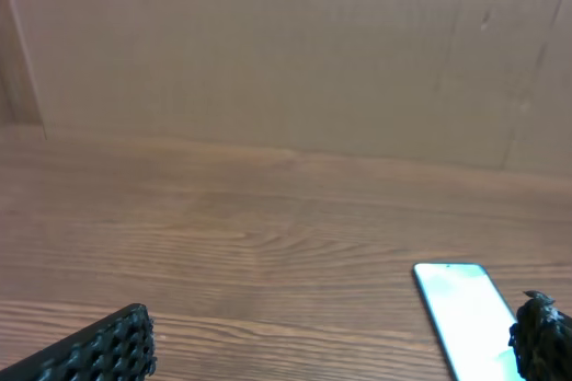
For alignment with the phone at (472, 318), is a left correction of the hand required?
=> No.
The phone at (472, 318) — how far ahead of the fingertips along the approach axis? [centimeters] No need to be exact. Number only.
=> 16
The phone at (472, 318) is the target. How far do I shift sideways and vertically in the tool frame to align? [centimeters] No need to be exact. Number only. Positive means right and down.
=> (13, 16)
